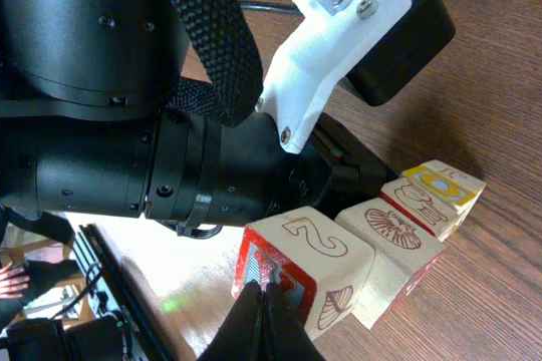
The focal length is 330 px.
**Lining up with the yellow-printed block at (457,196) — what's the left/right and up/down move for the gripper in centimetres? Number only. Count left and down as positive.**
(-8.9, -0.2)

